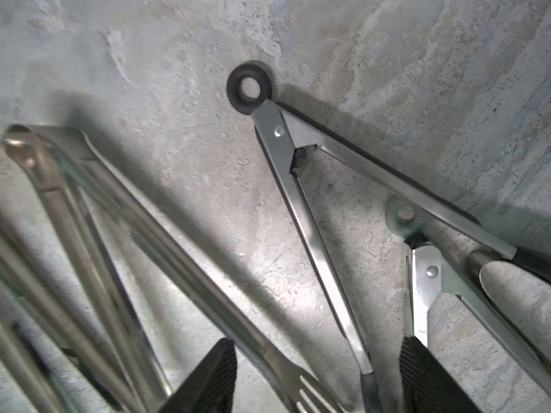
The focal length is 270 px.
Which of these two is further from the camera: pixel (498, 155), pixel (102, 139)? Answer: pixel (102, 139)
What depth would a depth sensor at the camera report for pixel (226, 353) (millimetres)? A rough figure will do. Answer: 93
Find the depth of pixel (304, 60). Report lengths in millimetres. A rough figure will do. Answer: 141
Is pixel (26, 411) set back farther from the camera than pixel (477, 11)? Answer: Yes
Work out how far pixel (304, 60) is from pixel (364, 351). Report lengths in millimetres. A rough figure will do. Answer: 152
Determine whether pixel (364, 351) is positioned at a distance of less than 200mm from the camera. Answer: Yes
